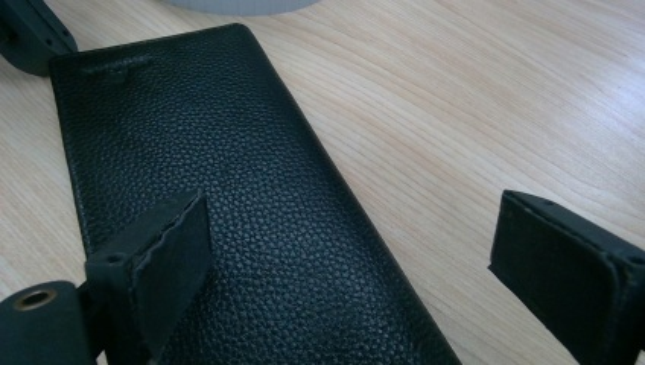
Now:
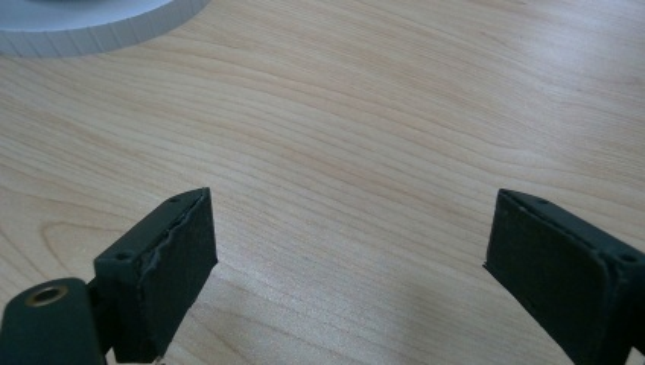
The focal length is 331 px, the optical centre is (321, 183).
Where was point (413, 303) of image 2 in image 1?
[487, 296]
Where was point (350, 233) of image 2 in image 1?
[440, 223]
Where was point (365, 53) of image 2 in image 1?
[470, 70]
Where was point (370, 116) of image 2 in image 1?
[468, 127]
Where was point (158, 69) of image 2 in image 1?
[286, 41]
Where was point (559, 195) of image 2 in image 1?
[635, 240]
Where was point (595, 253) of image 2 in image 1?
on the gripper
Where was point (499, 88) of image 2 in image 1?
[591, 131]
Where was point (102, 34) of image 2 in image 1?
[246, 0]
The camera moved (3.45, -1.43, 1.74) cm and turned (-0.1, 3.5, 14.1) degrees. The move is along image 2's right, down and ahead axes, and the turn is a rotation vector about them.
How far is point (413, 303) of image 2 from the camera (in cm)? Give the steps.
Same point in image 1: (487, 296)
Lens distortion: small
Corrected for the turn = (487, 296) rotated by (0.1, -3.5, -14.1) degrees = (484, 252)
Disparity in x = 484 - 413 = 71 px
Pixels from centre = 484 - 321 = 163 px
Depth = (focal length * move right - pixels from centre * move ahead) / disparity = (331 * 3.45 - 163 * 1.74) / 71 = (1141.95 - 283.62) / 71 = 858.33 / 71 = 12.1 cm
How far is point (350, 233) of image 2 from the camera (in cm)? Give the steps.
Same point in image 1: (440, 223)
Lens distortion: small
Corrected for the turn = (440, 223) rotated by (0.1, -3.5, -14.1) degrees = (424, 194)
Disparity in x = 424 - 350 = 74 px
Pixels from centre = 424 - 321 = 103 px
Depth = (focal length * move right - pixels from centre * move ahead) / disparity = (331 * 3.45 - 103 * 1.74) / 74 = (1141.95 - 179.22) / 74 = 962.73 / 74 = 13.0 cm
